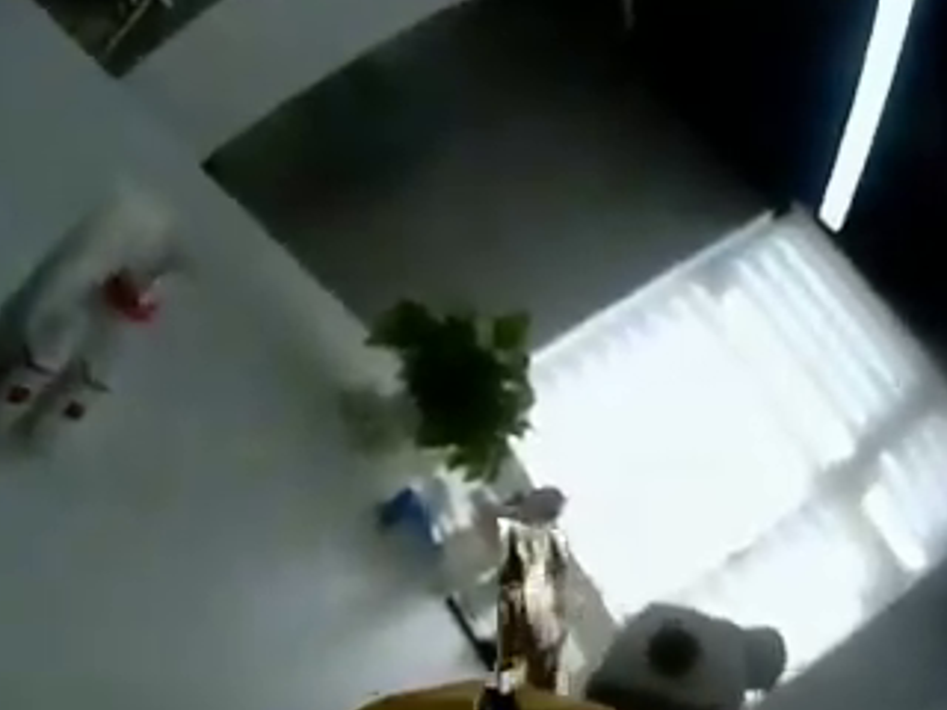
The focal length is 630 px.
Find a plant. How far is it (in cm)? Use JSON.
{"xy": [463, 368], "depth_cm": 122.5}
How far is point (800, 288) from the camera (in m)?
2.552
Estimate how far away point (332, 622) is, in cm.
63.6
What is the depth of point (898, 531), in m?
2.177
